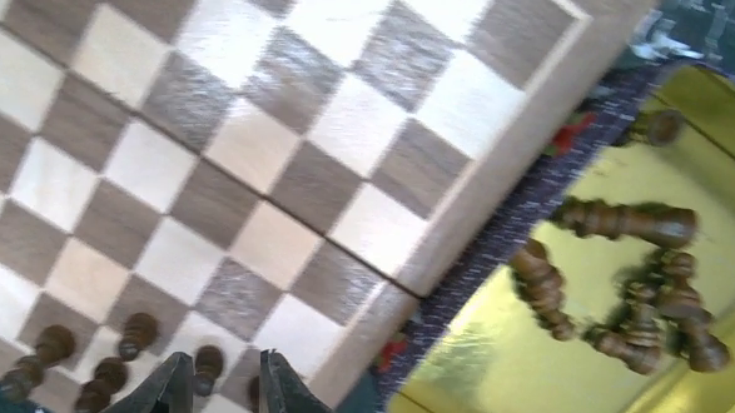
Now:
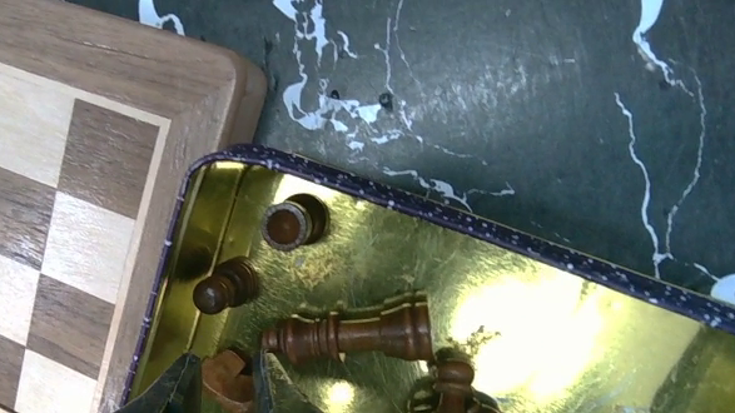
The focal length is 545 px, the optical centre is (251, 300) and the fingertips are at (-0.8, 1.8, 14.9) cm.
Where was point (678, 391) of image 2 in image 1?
out of view
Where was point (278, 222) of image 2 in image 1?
[664, 124]
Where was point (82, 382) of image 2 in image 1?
[411, 221]
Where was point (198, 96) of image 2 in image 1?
[623, 6]
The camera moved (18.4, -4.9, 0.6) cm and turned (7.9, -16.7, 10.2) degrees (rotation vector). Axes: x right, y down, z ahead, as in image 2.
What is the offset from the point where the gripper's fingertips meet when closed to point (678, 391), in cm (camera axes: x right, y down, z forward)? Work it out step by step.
Same point in image 1: out of view, so can't triangulate
Depth by eye ≈ 15.8 cm
Right of the camera ≈ 12.6 cm
Down from the camera ≈ 2.7 cm
Offset = (right, down, depth) − fingertips = (12.6, 2.7, 15.8) − (-0.8, 1.8, 14.9) = (13.4, 0.9, 0.9) cm
Between the fingers? no
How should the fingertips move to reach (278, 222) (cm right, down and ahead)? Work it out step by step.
Same point in image 1: (664, 124)
Lens distortion: small
Corrected for the turn = (664, 124) rotated by (-7.9, 16.7, -10.2) degrees = (911, 58)
Disparity in x = 911 − 278 = 633 px
Pixels from centre = 911 − 251 = 660 px
Depth = (focal length × move right − pixels from centre × move ahead) ÷ disparity = (545 × 18.4 − 660 × 0.6) ÷ 633 = (10028 − 396) ÷ 633 = 9632 ÷ 633 = 15.2 cm
Right of the camera = (x − centre x) × depth ÷ focal length = (278 − 251) × 15.2 ÷ 545 = 0.8 cm
Down from the camera = (y − centre y) × depth ÷ focal length = (222 − 300) × 15.2 ÷ 545 = -2.2 cm
Offset = (right, down, depth) − fingertips = (0.8, -2.2, 15.2) − (-0.8, 1.8, 14.9) = (1.6, -4.0, 0.3) cm
Between the fingers? no
